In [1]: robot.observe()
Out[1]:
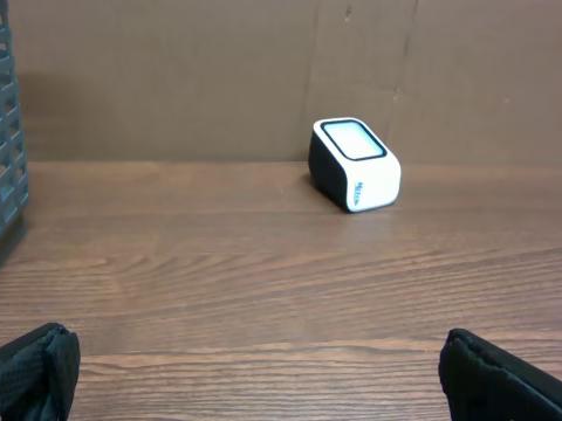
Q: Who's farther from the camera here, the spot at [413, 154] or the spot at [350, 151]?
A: spot at [413, 154]
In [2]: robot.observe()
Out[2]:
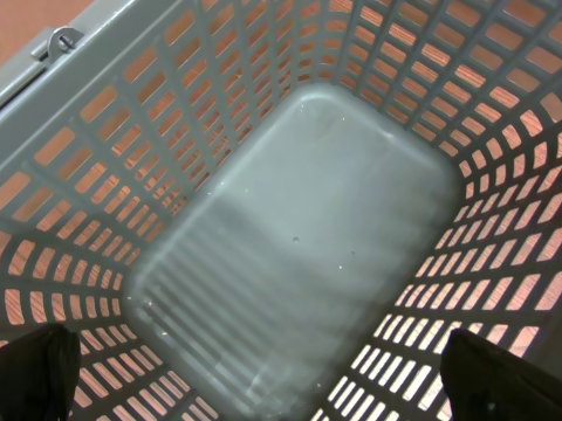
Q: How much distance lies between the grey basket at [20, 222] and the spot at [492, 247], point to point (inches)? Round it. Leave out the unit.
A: 12
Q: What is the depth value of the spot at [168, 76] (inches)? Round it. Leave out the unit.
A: 9
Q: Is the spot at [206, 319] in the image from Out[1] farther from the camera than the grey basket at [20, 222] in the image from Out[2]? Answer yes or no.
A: yes
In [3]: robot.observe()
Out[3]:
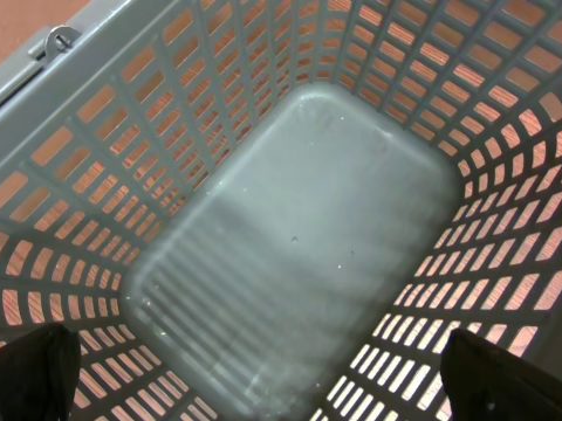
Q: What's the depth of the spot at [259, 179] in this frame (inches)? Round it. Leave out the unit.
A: 15
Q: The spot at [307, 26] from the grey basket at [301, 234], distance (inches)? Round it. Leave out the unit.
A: 7
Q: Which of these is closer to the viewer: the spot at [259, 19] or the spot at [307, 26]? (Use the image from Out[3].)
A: spot at [259, 19]
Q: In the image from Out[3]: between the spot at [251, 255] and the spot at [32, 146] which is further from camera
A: spot at [251, 255]
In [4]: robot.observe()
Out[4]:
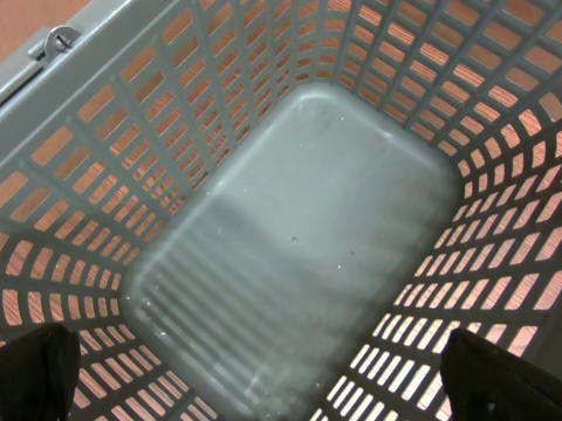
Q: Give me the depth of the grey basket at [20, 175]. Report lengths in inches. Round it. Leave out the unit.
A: 7
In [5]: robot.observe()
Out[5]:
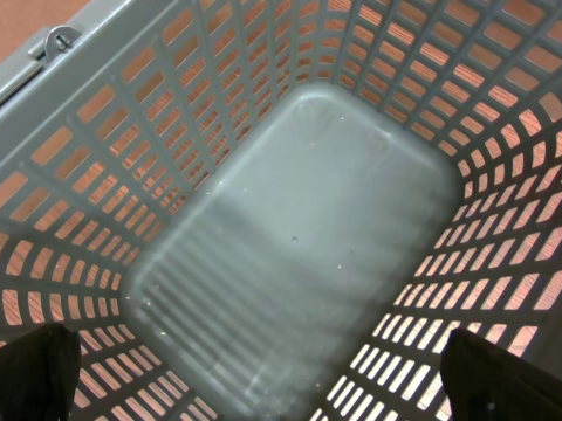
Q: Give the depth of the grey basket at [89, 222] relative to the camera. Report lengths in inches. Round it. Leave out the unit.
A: 11
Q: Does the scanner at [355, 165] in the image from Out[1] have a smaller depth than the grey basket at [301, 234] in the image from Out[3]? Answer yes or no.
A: no
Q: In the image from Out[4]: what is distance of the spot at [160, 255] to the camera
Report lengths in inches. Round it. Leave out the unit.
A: 14
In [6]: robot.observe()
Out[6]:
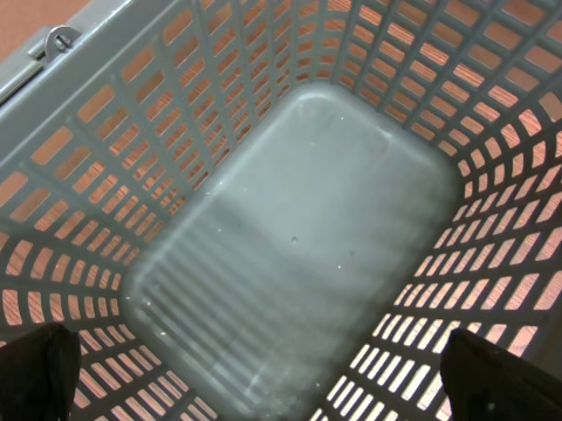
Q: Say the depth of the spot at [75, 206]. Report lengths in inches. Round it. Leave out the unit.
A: 10
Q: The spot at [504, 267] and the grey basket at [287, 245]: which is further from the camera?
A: grey basket at [287, 245]
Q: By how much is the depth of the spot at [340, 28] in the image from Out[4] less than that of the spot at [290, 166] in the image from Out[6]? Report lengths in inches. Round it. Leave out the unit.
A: 4
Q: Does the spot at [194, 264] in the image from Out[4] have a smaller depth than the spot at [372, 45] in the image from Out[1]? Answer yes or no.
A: yes
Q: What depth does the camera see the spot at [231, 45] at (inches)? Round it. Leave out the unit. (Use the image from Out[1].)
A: 21
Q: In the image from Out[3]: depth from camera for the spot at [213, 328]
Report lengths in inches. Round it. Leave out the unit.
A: 13
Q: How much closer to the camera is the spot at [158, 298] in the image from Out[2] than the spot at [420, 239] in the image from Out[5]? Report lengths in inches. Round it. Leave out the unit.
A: 3
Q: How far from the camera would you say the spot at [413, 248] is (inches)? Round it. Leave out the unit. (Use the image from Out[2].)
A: 15
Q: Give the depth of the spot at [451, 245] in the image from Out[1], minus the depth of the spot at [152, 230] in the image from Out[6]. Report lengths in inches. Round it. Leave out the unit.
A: 3
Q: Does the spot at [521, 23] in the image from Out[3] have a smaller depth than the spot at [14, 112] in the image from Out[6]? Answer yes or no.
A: no
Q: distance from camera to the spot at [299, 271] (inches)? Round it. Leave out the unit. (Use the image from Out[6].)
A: 16
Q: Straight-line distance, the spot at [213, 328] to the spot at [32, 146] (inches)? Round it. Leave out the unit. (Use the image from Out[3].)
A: 9
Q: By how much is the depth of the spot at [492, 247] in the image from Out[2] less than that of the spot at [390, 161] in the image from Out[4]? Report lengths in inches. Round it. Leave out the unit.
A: 4
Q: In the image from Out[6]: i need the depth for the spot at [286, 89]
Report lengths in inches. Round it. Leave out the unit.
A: 17
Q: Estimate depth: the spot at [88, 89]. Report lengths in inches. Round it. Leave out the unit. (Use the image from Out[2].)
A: 7
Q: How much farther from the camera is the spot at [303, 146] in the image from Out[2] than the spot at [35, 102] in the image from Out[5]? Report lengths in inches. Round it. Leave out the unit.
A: 9
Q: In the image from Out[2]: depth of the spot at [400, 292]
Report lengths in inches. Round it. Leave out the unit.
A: 14
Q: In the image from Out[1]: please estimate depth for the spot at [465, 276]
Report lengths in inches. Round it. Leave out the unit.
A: 16
